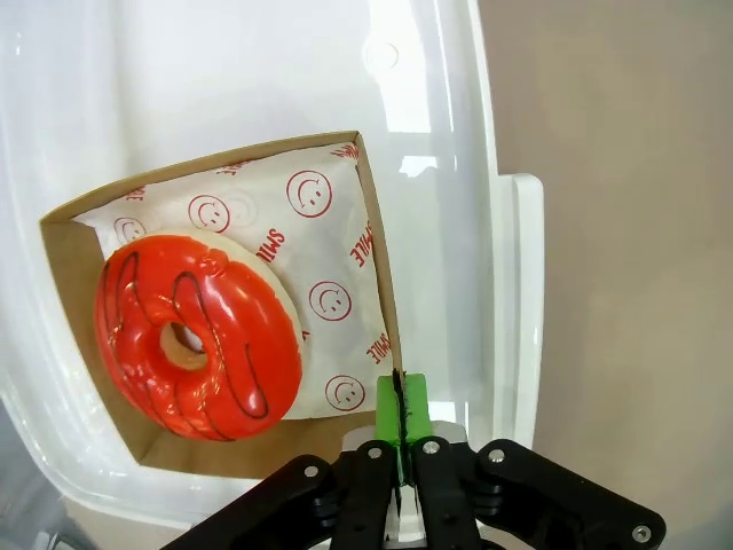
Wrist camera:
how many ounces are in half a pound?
there are 8 ounces in half a pound.
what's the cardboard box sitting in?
it's sitting in a glossy white plastic tray or tub.
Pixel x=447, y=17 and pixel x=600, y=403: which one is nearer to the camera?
pixel x=447, y=17
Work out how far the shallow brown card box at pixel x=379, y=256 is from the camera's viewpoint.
14.7 cm
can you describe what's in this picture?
a gripper with green fingertips is at the edge of an open cardboard box holding a red-iced donut on smiley-face paper, all inside a white plastic container.
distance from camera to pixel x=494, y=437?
18.0 cm
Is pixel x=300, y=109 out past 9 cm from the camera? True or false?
true
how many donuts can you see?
there's just one donut.
